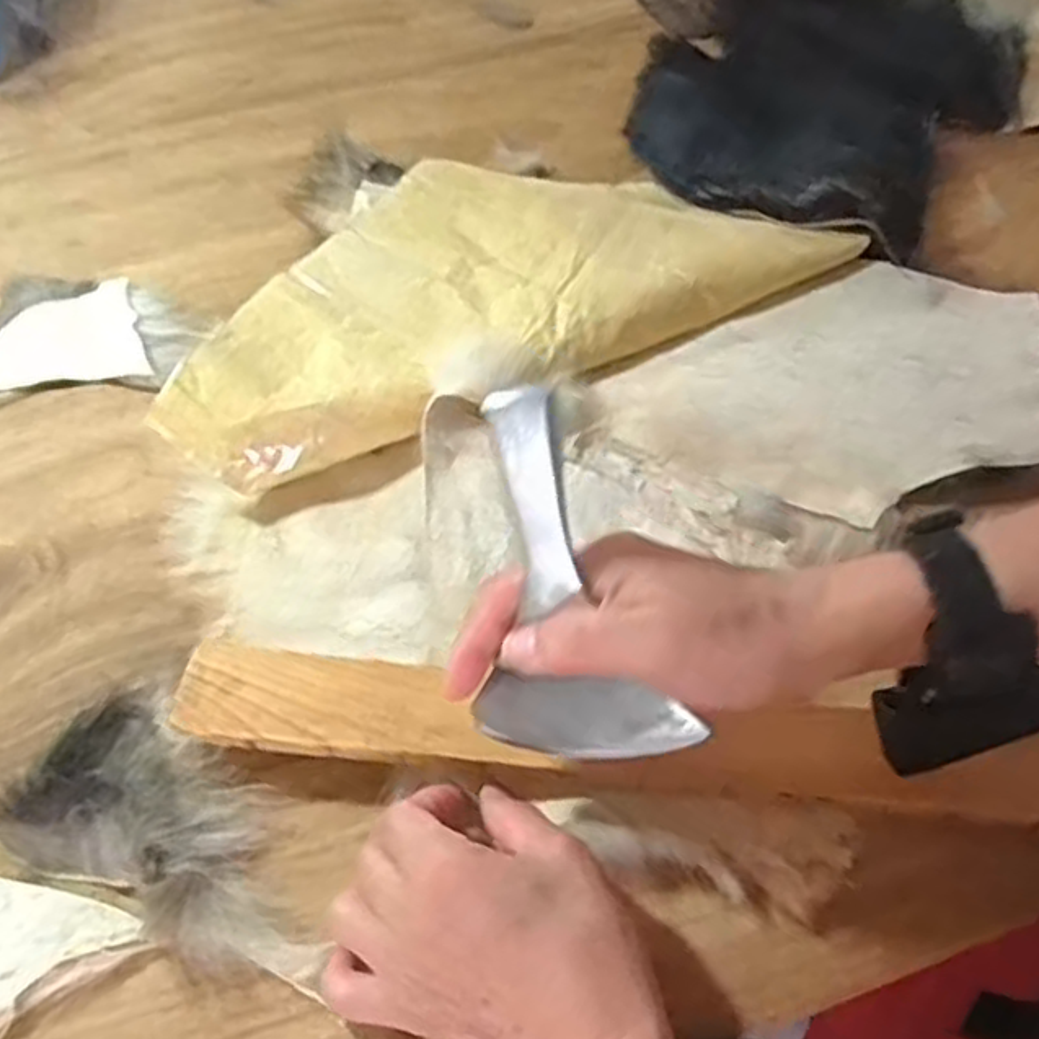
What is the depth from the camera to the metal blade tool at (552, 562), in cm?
35.6
